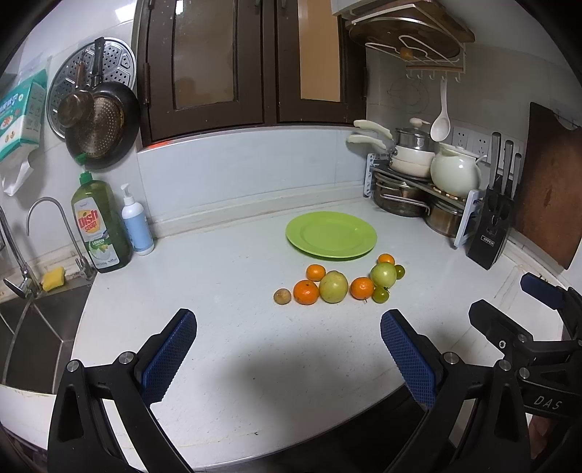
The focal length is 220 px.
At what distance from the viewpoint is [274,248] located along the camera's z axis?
0.51 metres

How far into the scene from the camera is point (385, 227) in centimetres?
59.5

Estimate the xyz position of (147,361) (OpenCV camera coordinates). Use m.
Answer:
(-0.054, 0.044, 0.064)

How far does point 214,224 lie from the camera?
619mm

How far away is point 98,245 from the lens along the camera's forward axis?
0.39 metres

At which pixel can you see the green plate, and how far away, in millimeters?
(331, 235), 547 millimeters

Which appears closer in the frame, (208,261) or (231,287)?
(231,287)

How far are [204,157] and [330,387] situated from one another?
575 mm

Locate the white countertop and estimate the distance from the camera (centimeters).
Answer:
(226, 291), 39.6 centimeters

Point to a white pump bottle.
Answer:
(135, 222)

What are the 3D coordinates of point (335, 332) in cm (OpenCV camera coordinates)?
(7.1, 12.9, 31.5)

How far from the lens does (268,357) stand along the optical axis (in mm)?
281

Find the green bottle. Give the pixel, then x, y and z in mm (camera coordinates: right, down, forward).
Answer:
[99,226], at (-430, -47, 370)

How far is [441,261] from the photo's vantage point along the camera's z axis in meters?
0.45

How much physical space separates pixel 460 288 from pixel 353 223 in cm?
32.6

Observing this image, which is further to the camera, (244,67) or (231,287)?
(244,67)

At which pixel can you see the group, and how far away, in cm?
(305, 292), 35.2 cm

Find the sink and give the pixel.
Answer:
(32, 327)

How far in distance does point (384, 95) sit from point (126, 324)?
978 millimetres

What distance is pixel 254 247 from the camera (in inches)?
20.46

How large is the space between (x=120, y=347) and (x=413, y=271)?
583 millimetres

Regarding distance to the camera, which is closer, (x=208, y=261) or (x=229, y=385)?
(x=229, y=385)

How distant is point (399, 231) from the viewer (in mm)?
577
